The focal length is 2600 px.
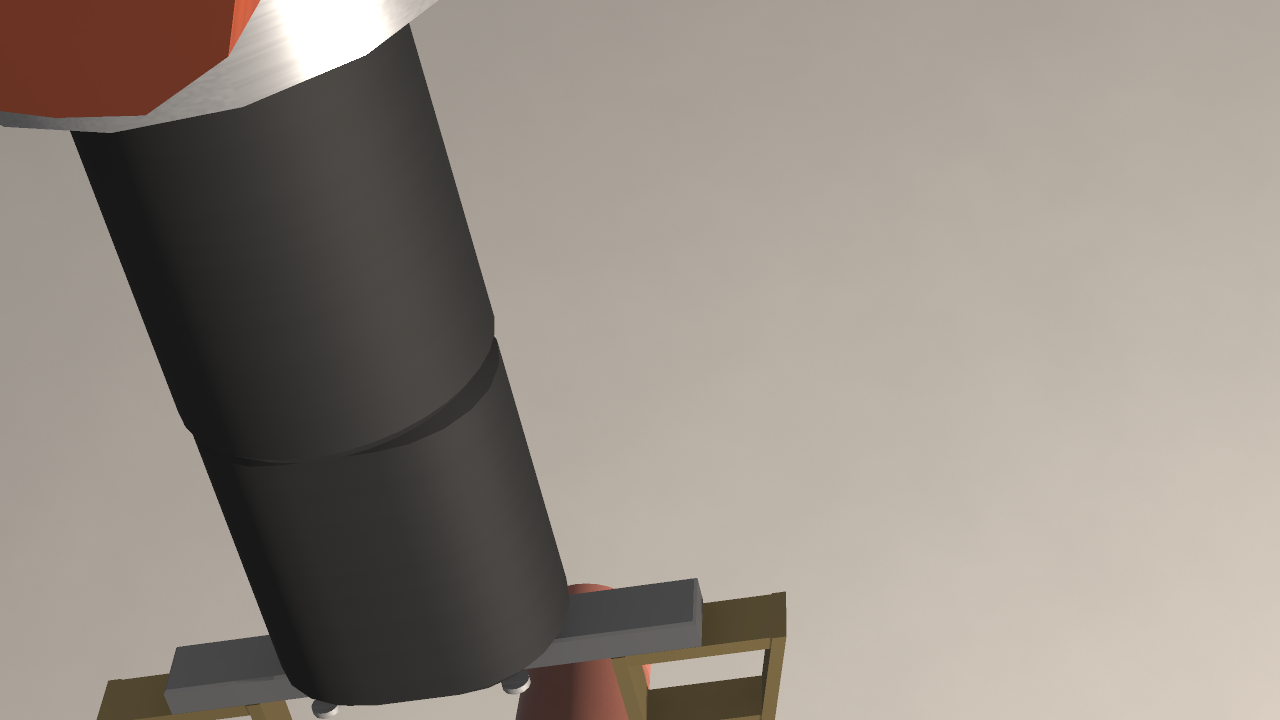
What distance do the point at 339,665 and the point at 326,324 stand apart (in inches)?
2.96

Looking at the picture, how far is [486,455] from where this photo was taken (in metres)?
0.424

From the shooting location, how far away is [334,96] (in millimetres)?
377

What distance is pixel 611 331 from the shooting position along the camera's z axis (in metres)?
1.048

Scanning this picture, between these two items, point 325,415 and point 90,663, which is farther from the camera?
point 90,663

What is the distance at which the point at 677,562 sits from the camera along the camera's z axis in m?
0.993

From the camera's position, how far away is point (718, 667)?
3.181 ft

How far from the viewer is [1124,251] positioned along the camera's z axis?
3.508 ft

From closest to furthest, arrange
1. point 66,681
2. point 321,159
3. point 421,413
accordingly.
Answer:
point 321,159 → point 421,413 → point 66,681

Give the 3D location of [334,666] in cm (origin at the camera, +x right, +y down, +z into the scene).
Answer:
(-5.2, 5.2, 44.2)

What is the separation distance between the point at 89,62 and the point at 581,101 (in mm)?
770

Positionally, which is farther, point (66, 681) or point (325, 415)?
point (66, 681)

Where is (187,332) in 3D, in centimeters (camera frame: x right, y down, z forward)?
(-6.9, -0.4, 39.7)

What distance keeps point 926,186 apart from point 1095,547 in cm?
17.8

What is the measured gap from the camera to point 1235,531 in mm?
1001

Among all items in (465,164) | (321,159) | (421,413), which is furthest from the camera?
(465,164)

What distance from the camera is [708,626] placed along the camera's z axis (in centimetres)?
45.8

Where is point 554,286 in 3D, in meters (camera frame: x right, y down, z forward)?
(-0.035, -0.030, 1.059)

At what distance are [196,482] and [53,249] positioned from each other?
0.422 feet

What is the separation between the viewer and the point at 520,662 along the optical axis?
444 millimetres

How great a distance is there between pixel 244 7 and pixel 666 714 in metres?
0.186

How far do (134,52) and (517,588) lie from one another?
0.135m
